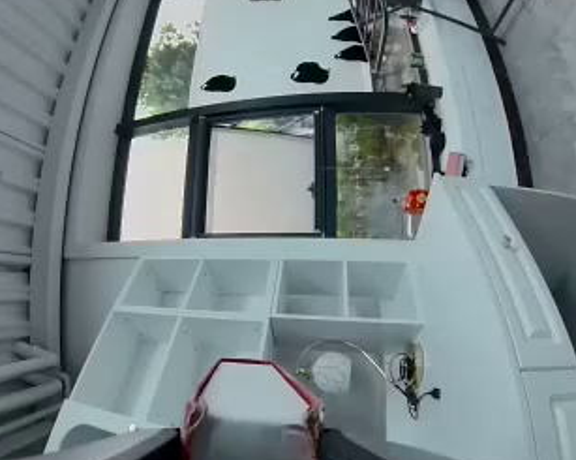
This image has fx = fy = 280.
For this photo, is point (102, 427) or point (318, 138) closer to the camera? point (102, 427)
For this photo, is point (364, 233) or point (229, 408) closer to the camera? point (229, 408)
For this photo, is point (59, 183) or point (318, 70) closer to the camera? point (59, 183)
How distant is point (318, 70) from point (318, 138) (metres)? 0.57 m
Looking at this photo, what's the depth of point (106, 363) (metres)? 0.86 m
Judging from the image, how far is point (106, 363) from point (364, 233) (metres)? 1.58 m
